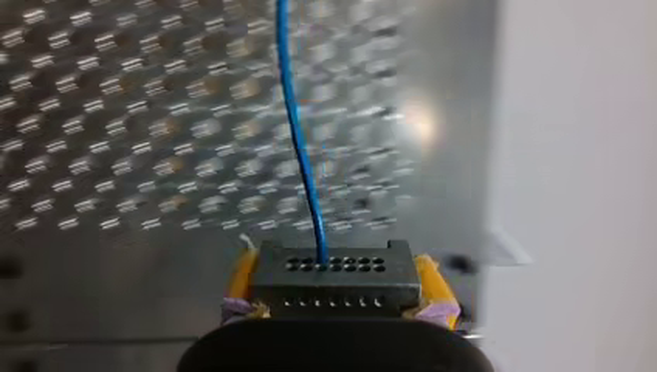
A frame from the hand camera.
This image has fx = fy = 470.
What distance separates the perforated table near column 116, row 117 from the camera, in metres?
0.229

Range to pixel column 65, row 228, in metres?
0.239

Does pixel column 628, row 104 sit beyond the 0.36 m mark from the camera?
no

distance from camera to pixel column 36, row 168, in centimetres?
23.0

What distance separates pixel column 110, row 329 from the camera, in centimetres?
25.5

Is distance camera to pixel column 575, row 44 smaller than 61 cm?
yes

